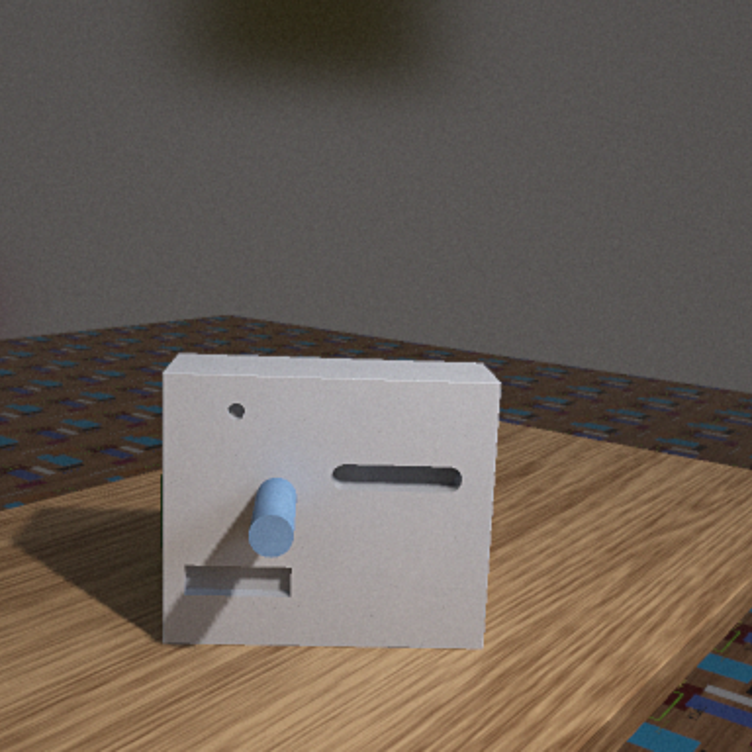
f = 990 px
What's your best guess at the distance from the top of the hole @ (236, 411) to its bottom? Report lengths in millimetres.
7
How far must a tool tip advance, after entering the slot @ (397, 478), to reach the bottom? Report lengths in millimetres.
18
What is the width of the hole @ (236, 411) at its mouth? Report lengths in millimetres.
10
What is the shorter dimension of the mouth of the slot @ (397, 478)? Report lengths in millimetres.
16
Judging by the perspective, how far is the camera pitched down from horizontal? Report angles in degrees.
11
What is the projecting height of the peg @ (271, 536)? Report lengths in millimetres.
66
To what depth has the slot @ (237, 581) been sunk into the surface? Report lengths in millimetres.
10
